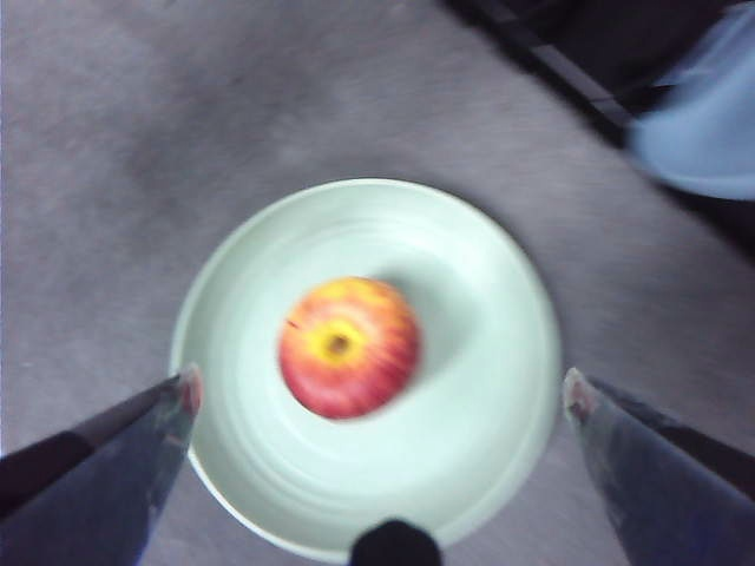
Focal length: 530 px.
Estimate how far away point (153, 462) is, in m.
0.107
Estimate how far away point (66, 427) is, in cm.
29.9
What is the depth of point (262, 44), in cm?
32.7
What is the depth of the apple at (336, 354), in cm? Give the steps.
Real span ≈ 6.5 cm
Opposite edges: (288, 387), (408, 306)
Span in the image = √((408 − 288)² + (387 − 306)²) = 145 px
Depth = focal length × real span ÷ span in the image = 530 × 6.5 ÷ 145 = 23.8 cm
